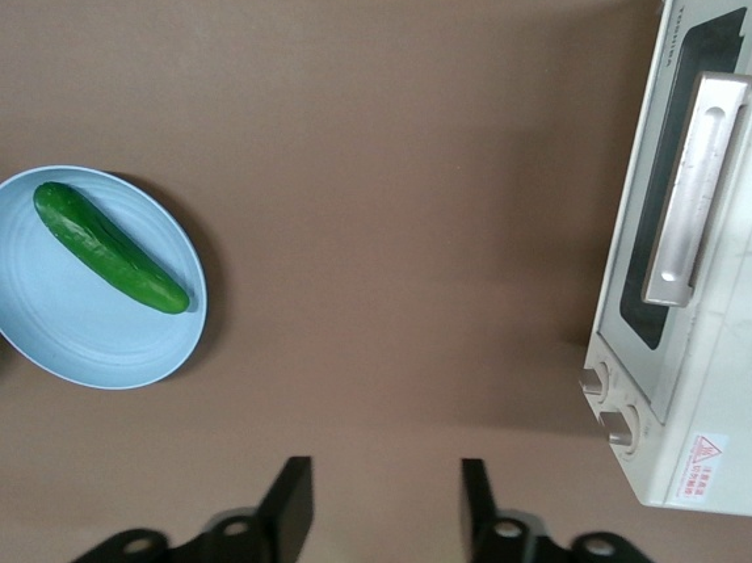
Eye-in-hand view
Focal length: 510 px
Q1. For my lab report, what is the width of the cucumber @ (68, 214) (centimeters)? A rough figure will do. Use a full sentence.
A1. To fit around the cucumber @ (68, 214), the fingers should spread 4 centimeters.

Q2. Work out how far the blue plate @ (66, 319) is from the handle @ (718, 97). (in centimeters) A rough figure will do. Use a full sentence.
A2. The distance separating the blue plate @ (66, 319) and the handle @ (718, 97) is roughly 61 centimeters.

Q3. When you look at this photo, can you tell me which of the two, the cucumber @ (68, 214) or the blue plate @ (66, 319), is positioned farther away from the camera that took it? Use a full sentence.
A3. Comparing the cucumber @ (68, 214) with the blue plate @ (66, 319), the object at greater depth is the blue plate.

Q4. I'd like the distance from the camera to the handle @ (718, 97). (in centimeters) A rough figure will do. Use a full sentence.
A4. The estimated depth of the handle @ (718, 97) from the camera is 27 centimeters.

